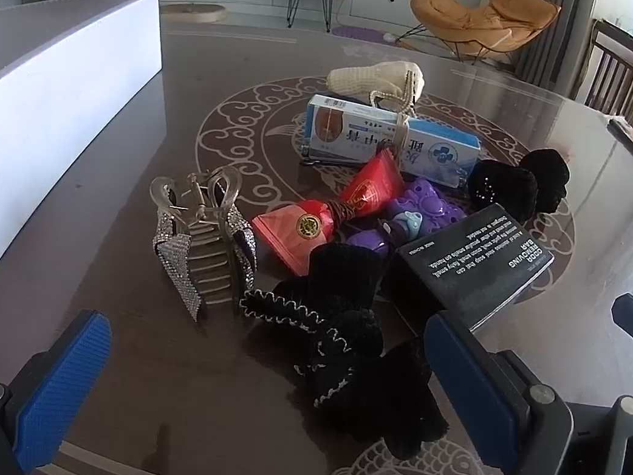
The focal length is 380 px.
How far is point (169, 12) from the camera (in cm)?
241.0
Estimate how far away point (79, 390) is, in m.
0.08
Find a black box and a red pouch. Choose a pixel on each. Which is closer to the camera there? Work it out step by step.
Black box: pixel (479, 262), depth ≈ 16.8 cm
Red pouch: pixel (377, 183), depth ≈ 23.2 cm
Comparison: 16.8 < 23.2
Closer to the camera: black box
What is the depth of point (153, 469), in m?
0.12
